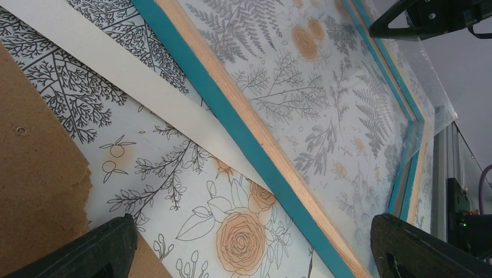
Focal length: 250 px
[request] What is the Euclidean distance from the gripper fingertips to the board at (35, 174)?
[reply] roughly 9.3 centimetres
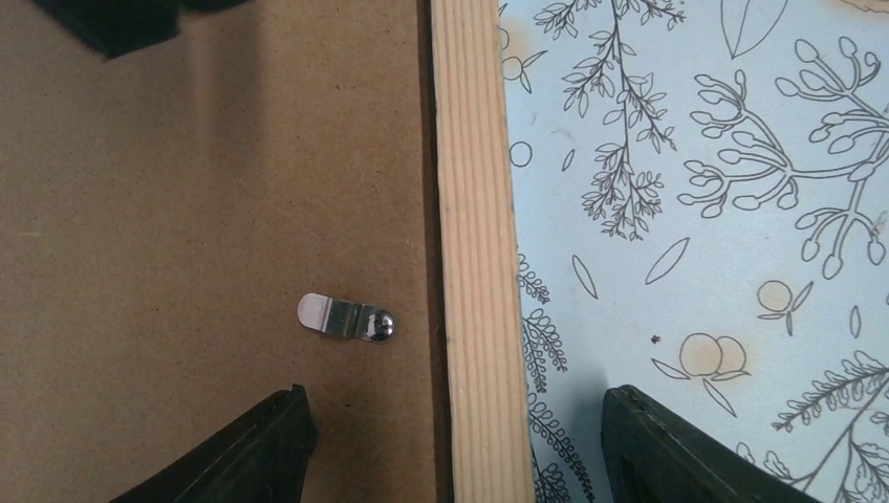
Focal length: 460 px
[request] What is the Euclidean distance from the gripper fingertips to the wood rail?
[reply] roughly 3.2 centimetres
